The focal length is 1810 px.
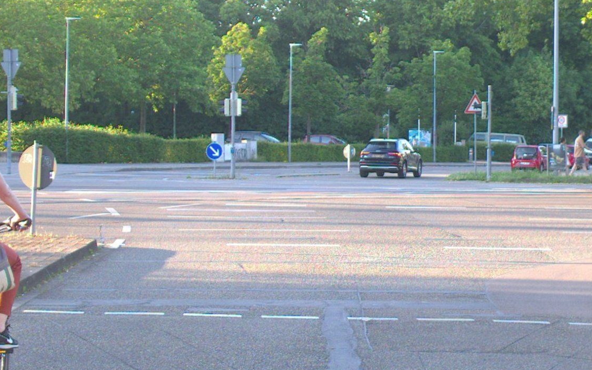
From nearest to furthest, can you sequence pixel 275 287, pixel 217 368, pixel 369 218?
pixel 217 368
pixel 275 287
pixel 369 218

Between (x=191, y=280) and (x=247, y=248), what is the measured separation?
515cm

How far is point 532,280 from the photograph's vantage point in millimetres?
20440

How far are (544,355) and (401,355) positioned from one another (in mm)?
1129

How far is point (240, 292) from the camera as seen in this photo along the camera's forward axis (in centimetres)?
1811

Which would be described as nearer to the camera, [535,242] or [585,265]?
[585,265]

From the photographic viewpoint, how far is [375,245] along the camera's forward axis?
25400mm

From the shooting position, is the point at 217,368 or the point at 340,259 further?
the point at 340,259

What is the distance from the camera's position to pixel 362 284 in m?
19.5

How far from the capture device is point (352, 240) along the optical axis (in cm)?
2634

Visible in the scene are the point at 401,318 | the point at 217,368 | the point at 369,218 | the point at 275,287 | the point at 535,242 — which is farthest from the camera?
the point at 369,218

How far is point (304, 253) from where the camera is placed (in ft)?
77.9

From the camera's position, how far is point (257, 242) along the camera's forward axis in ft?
83.2

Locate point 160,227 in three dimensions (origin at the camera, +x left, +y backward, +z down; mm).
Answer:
(2124, -28487, 665)

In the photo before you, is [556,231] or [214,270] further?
[556,231]

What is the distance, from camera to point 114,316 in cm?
1582

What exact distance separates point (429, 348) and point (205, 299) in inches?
147

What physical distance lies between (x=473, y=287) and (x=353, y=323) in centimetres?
400

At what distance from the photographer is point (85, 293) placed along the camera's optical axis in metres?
17.7

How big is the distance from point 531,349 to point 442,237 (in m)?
12.9

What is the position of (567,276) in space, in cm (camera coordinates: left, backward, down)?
(-322, -2136, 107)

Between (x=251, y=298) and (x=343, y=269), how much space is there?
388 cm

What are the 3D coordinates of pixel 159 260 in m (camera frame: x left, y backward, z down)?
(1.68, -22.35, 0.92)
